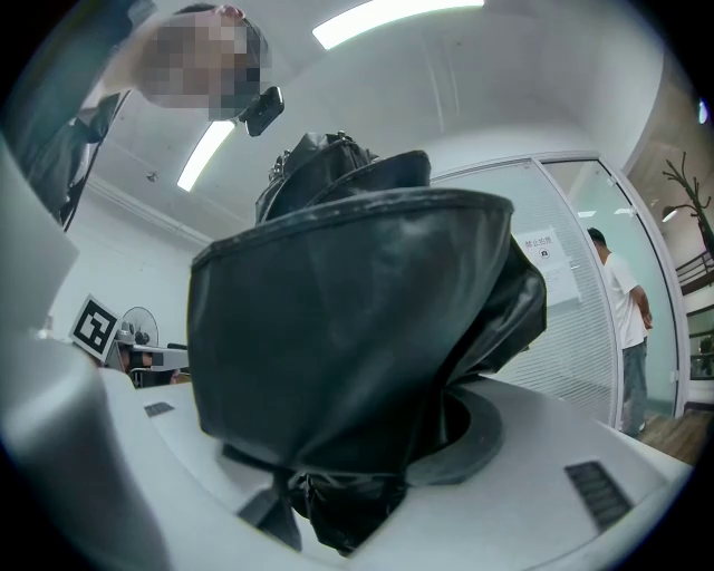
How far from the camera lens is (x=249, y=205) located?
2.135m

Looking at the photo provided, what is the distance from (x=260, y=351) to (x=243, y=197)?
2.799 m

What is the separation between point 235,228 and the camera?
229.9 centimetres

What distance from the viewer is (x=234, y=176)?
172.2 cm

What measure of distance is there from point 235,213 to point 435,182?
2689 millimetres

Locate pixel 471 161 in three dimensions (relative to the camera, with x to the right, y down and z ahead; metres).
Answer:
(0.823, -0.898, 0.940)

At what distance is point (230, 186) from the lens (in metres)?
1.800

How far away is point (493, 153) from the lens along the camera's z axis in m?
0.866

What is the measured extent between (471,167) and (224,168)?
2.684m

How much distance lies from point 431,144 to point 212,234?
130.16 inches

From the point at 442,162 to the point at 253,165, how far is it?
2.182 meters

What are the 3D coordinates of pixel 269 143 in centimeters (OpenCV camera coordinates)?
(-108.8, -170.8, 155.9)

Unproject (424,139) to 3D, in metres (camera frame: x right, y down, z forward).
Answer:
(0.589, -1.293, 1.192)

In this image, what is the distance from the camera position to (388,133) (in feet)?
4.736

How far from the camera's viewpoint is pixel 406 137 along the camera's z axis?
4.265ft

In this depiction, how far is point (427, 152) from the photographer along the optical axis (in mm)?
1138

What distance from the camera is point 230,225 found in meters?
2.252
